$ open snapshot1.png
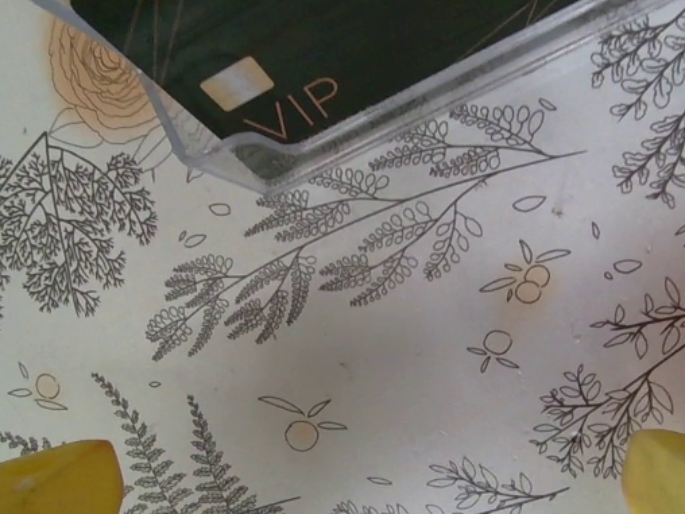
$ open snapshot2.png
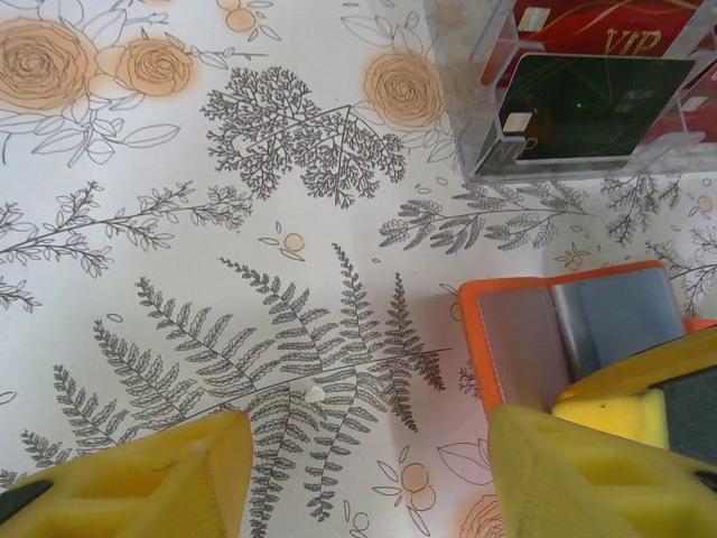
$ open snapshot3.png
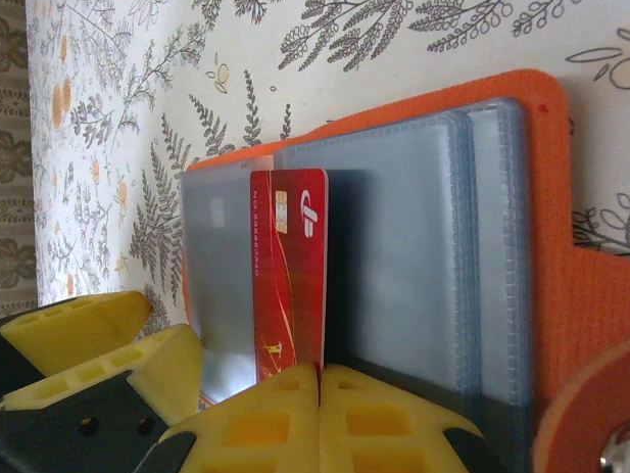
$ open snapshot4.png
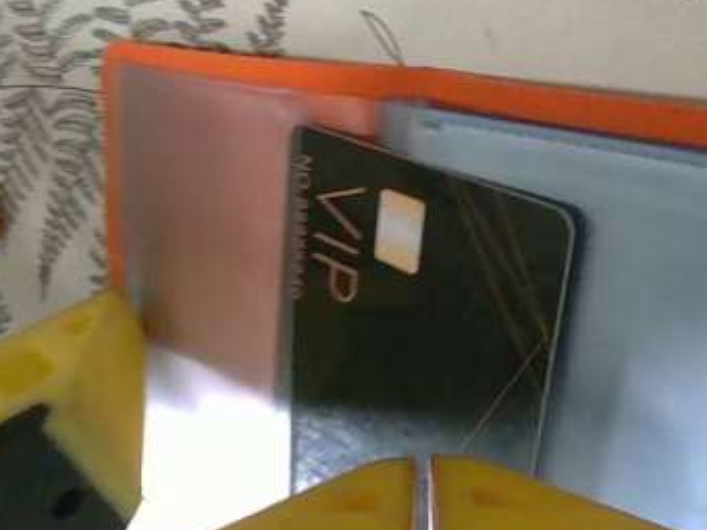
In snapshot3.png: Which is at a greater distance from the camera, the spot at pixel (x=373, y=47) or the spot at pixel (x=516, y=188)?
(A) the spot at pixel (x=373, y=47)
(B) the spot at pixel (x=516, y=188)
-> (A) the spot at pixel (x=373, y=47)
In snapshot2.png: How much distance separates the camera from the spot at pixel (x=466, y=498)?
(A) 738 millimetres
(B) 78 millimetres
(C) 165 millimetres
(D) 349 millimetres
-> (C) 165 millimetres
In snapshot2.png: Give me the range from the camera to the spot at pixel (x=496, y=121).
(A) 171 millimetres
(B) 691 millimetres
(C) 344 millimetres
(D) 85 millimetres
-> (A) 171 millimetres
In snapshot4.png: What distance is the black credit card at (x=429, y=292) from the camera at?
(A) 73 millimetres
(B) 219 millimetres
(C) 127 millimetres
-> (C) 127 millimetres
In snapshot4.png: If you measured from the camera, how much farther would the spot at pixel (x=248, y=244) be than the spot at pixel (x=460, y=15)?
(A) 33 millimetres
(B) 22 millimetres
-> (A) 33 millimetres
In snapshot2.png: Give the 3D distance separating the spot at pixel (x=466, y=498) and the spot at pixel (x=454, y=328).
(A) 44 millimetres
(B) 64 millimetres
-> (B) 64 millimetres
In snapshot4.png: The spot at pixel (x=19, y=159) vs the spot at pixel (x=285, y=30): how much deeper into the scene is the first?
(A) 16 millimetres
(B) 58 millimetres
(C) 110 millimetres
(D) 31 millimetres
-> (B) 58 millimetres
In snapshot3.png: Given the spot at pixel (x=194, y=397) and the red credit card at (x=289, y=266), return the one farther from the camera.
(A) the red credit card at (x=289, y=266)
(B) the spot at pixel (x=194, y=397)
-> (B) the spot at pixel (x=194, y=397)
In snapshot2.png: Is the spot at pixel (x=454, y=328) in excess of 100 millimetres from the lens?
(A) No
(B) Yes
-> (B) Yes
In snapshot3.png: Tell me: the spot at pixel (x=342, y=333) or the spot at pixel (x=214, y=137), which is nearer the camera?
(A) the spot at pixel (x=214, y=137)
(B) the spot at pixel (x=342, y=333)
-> (B) the spot at pixel (x=342, y=333)
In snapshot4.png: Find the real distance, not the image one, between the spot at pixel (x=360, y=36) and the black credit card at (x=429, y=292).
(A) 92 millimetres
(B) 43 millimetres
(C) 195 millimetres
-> (B) 43 millimetres
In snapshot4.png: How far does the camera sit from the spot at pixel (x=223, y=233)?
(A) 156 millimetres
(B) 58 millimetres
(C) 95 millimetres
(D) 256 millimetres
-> (A) 156 millimetres
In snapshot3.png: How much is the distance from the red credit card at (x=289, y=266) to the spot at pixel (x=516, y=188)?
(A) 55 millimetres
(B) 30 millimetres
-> (A) 55 millimetres
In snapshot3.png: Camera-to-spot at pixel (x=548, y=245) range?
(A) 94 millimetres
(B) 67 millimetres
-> (B) 67 millimetres
